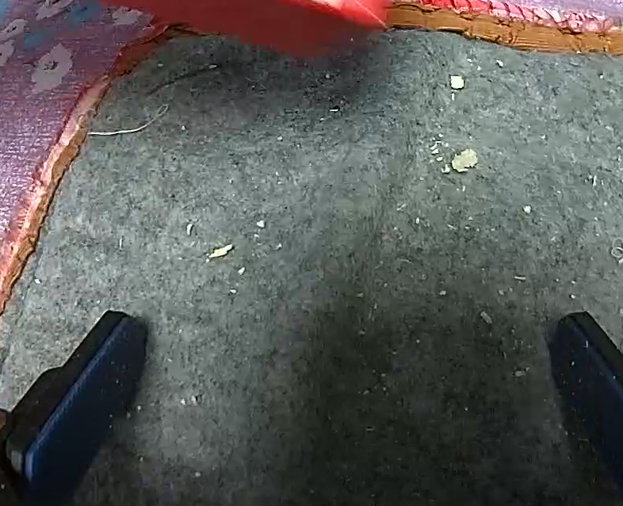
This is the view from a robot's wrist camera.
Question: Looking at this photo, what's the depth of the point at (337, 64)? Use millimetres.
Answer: 151

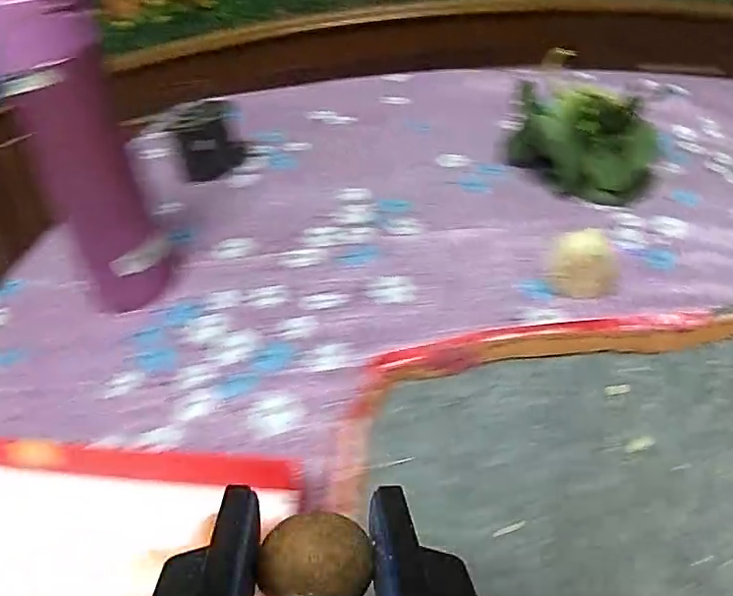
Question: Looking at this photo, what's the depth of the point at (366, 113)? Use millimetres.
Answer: 614

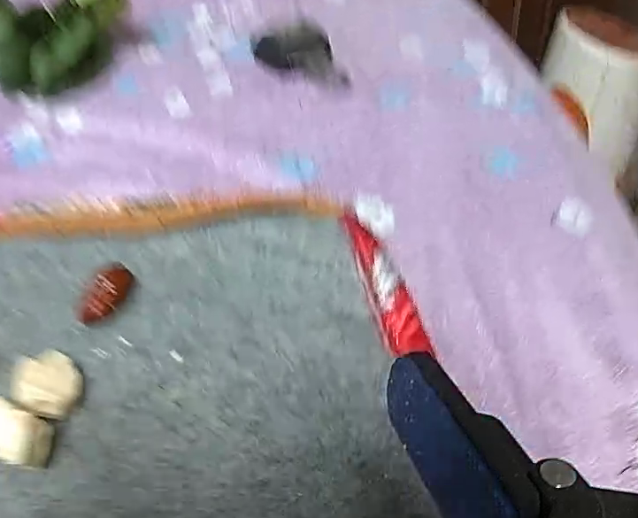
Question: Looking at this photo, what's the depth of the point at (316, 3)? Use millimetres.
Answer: 477

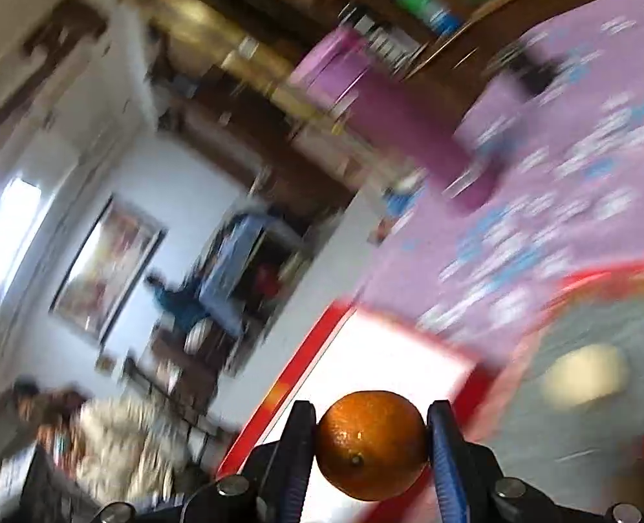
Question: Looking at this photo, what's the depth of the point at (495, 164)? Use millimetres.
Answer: 378

